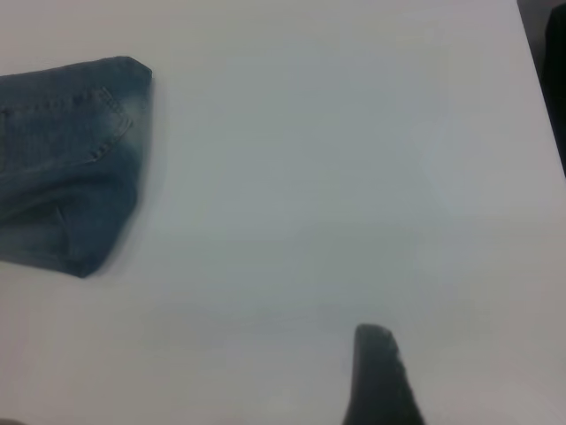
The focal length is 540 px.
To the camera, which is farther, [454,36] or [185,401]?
[454,36]

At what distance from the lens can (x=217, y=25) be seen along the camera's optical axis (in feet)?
2.03

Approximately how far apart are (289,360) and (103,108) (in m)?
0.32

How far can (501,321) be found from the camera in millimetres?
403

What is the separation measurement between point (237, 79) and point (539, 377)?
1.283ft

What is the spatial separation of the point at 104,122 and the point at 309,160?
211 millimetres

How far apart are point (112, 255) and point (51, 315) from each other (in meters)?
0.07

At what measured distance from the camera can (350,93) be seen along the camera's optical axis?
21.16 inches

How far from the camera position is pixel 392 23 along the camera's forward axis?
582mm

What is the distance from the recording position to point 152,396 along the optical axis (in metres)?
0.41

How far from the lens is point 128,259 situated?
0.47 m

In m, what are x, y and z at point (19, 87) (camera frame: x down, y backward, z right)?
(-0.140, -0.582, -0.277)

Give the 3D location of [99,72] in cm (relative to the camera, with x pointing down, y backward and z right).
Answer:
(-15.5, -57.6, -19.0)

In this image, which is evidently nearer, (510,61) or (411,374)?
(411,374)

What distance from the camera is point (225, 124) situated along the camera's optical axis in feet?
1.76

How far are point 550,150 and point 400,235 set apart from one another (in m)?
0.16

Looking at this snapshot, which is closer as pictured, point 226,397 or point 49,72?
point 226,397

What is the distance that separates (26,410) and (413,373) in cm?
29.1

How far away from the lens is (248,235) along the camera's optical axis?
18.42 inches

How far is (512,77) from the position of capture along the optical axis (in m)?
0.52

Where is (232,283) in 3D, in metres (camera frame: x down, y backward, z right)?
(0.055, -0.446, -0.038)
